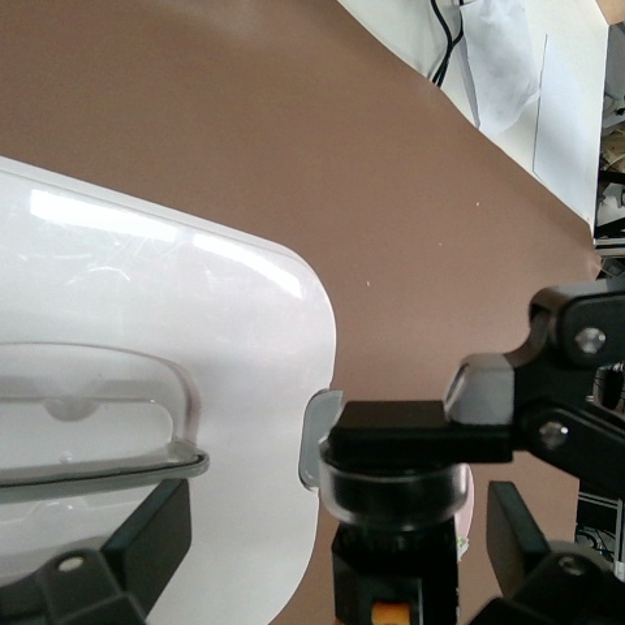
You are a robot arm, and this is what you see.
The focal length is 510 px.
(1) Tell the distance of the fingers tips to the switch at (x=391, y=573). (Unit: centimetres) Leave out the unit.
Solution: 3
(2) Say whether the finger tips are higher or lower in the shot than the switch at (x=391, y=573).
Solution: higher
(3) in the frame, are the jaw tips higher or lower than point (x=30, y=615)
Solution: higher
